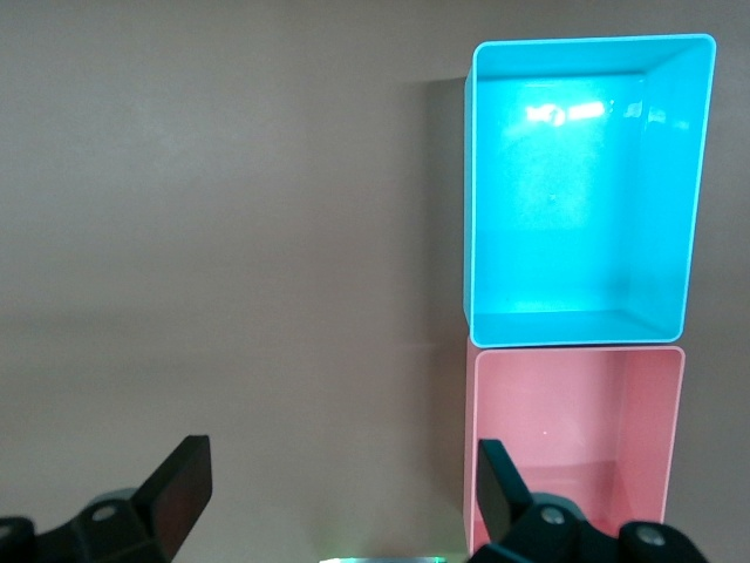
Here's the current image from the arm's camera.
With the gripper opened to 23 inches, will the blue bin fit between the fingers? Yes or no? -> yes
